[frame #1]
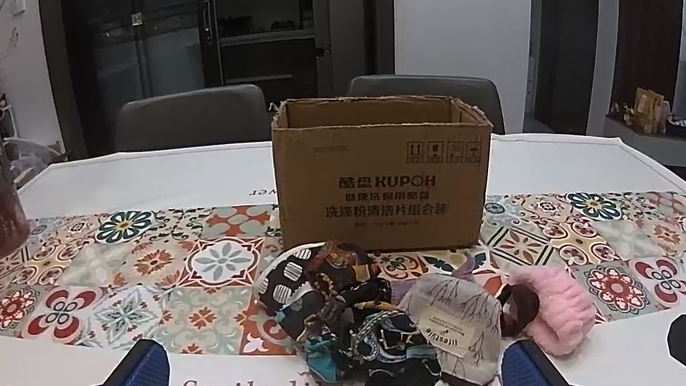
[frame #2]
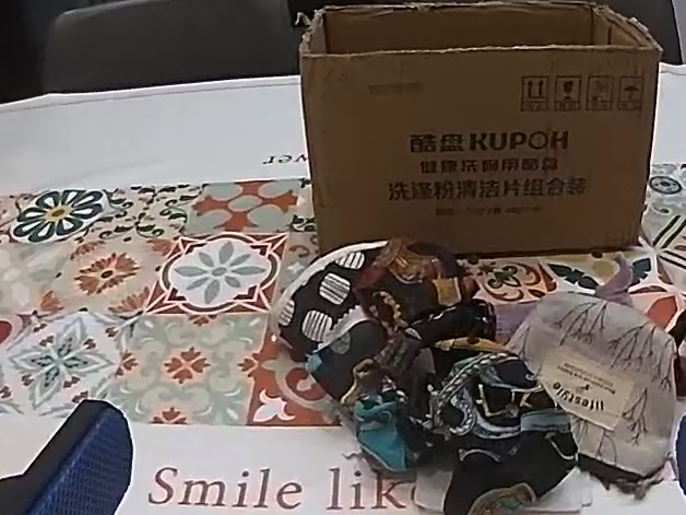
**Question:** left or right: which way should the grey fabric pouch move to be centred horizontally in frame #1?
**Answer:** left

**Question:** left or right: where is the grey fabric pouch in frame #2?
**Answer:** right

